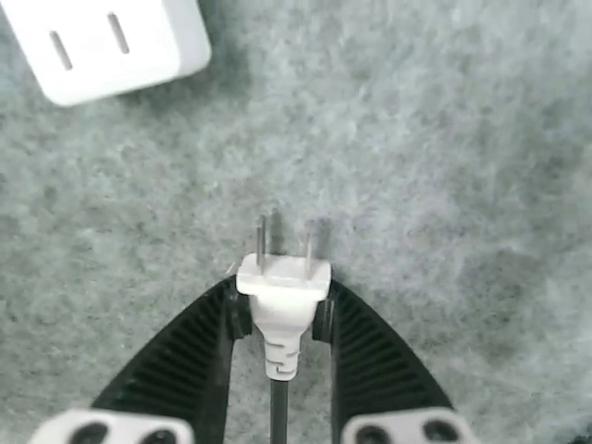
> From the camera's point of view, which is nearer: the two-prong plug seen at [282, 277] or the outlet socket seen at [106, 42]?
the outlet socket
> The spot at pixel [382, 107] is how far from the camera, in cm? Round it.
10 centimeters
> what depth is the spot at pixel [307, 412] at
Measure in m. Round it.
0.14 meters
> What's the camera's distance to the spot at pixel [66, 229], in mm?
114 millimeters
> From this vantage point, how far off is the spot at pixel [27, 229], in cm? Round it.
11 centimeters
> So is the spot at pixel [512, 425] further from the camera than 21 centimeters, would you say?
no
